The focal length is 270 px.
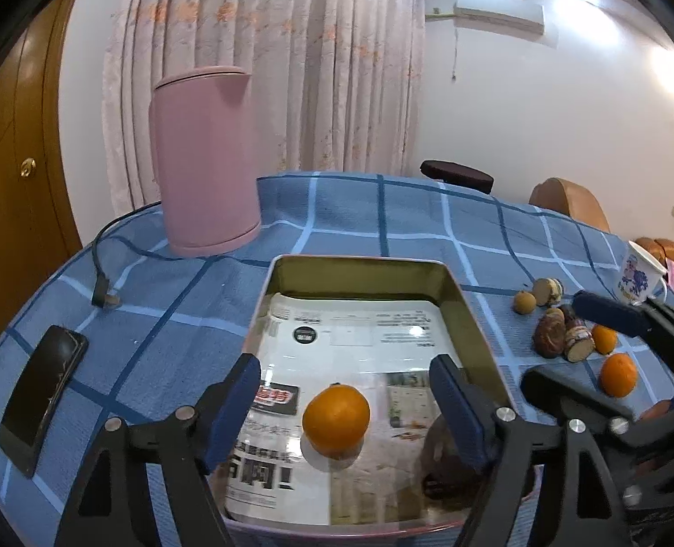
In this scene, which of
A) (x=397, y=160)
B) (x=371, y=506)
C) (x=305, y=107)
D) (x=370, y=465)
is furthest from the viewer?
(x=397, y=160)

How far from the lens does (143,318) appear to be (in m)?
0.210

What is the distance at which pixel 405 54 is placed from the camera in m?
1.635

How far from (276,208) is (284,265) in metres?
0.208

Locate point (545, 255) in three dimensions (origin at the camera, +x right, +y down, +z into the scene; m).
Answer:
(0.345, -0.034, 0.359)

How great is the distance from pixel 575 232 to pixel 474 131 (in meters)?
2.227

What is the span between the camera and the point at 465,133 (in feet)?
6.899

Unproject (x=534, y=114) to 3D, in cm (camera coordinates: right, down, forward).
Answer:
(172.4, -143.7, 162.9)

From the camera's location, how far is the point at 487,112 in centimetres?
188.6

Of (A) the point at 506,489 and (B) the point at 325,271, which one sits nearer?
(A) the point at 506,489

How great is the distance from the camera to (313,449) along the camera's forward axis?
0.133 meters

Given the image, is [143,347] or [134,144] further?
[134,144]

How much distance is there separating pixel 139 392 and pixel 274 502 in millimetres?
124

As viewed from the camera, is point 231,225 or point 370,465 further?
point 231,225

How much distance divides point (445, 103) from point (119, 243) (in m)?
2.673

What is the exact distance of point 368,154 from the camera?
1801 mm

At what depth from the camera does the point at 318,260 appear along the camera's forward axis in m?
0.230

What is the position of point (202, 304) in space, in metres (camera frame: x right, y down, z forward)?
(-0.127, 0.028, 0.235)

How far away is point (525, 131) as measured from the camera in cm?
176.9

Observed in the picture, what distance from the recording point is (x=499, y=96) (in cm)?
174.0

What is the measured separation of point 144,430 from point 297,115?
1.360 meters

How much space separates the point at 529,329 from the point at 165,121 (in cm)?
44.4

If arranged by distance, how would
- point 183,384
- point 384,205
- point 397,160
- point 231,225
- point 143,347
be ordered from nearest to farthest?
1. point 183,384
2. point 143,347
3. point 231,225
4. point 384,205
5. point 397,160
